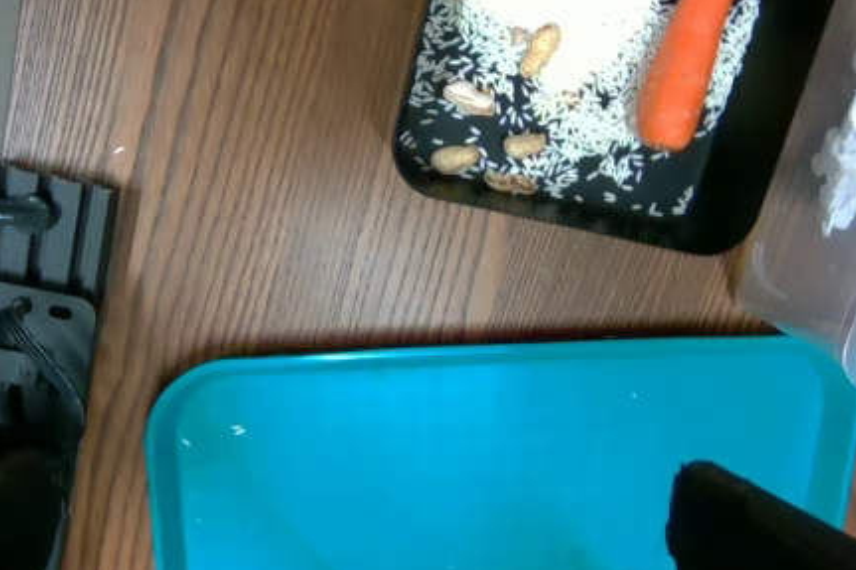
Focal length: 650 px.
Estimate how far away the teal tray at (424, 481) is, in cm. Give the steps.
Real size: about 41.5 cm
Edge pixels: (151, 492), (850, 469)
Size in pixels = sqrt((850 - 151)^2 + (492 - 469)^2) = 699 px
Distance = focal length * real size / size in pixels = 650 * 41.5 / 699 = 38.6 cm
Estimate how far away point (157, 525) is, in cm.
35.8
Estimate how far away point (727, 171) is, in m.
0.34
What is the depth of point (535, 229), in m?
0.35
